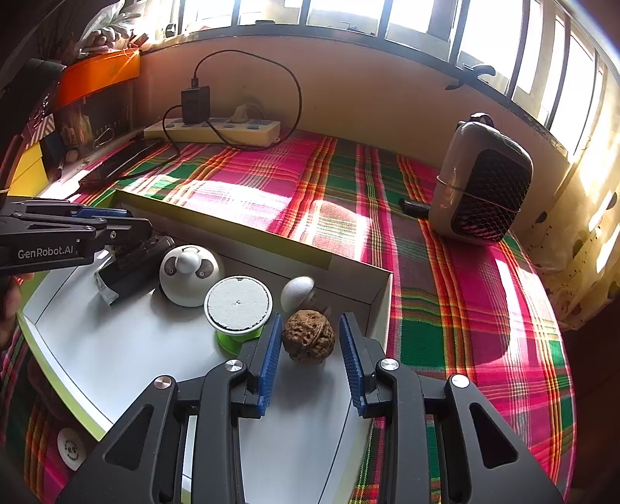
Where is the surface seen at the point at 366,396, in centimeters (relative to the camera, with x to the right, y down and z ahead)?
(1.9, 4.4, 6.7)

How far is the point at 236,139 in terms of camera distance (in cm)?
32.1

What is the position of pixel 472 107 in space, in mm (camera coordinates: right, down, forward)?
(308, -285, 297)

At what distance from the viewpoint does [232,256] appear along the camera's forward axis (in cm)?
16.6

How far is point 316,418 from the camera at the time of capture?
0.105 meters

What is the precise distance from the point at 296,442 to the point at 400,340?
0.306 feet

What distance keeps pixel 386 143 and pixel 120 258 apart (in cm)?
45.4

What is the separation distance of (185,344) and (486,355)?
0.218 m

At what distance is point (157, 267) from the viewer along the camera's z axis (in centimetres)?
14.2

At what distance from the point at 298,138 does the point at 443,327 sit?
0.370m

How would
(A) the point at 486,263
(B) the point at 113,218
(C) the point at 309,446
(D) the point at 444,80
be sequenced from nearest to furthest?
1. (C) the point at 309,446
2. (B) the point at 113,218
3. (A) the point at 486,263
4. (D) the point at 444,80

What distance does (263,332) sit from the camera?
0.101m

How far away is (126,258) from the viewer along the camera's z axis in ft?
0.418

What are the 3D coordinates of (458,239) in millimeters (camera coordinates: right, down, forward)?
(168, -23, 228)

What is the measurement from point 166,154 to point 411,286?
375 millimetres

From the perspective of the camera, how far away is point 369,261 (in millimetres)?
192

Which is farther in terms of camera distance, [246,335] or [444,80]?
[444,80]

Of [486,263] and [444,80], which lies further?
[444,80]

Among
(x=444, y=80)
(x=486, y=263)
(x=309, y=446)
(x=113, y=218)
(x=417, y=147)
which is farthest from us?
(x=417, y=147)

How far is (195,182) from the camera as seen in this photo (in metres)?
0.239

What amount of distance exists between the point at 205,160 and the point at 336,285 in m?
0.251

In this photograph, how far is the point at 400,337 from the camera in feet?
0.483

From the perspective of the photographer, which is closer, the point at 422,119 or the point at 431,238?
the point at 431,238
